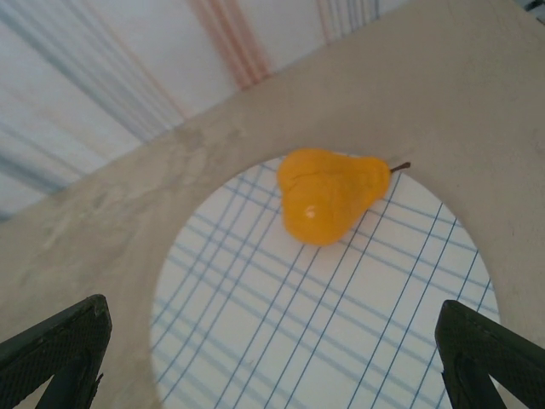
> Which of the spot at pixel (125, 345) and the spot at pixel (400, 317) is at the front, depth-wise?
spot at pixel (400, 317)
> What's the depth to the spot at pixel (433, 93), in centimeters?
28.9
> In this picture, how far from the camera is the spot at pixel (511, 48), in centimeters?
28.2
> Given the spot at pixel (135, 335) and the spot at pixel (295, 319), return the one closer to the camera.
spot at pixel (295, 319)
